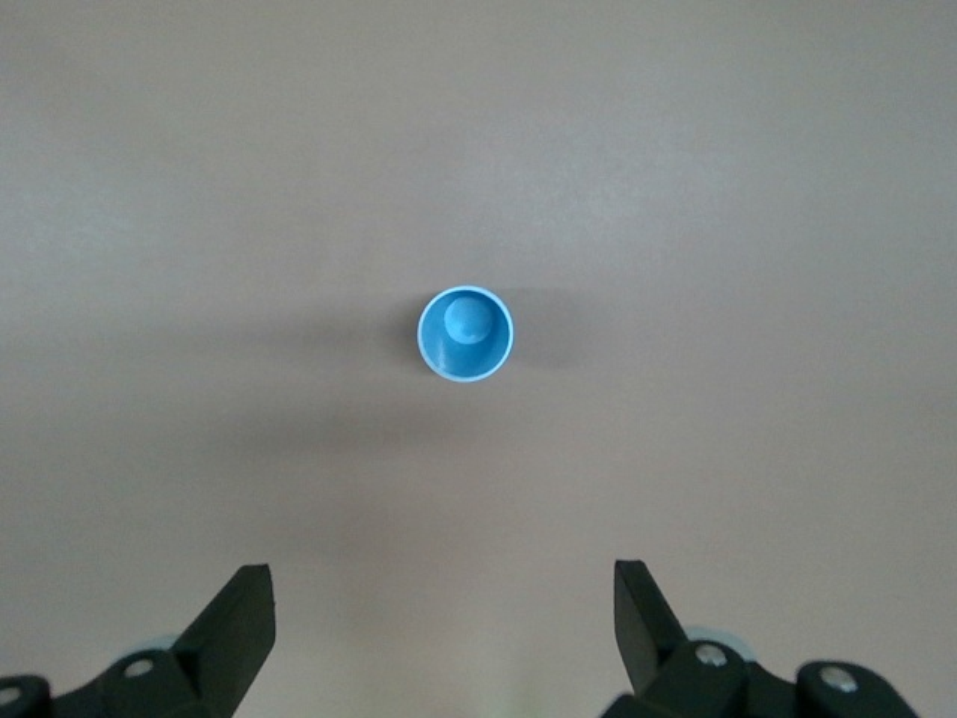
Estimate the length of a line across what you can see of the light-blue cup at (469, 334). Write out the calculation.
Physical size ≈ 8.7 cm
Endpoints: (417, 334), (513, 334)
Size in the image = 513 - 417 = 96 px
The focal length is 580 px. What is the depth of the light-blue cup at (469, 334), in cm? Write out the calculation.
Distance = focal length * physical size / size in the image = 580 * 8.7 / 96 = 52.6 cm
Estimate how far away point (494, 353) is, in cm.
53.7
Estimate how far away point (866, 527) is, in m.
0.608
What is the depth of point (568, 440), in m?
0.597
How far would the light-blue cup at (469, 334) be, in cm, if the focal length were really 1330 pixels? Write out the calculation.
Distance = focal length * physical size / size in the image = 1330 * 8.7 / 96 = 120.5 cm
